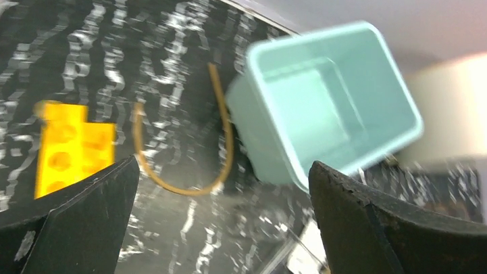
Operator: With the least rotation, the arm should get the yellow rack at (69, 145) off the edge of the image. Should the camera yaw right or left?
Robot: right
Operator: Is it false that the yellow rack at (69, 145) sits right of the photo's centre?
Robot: yes
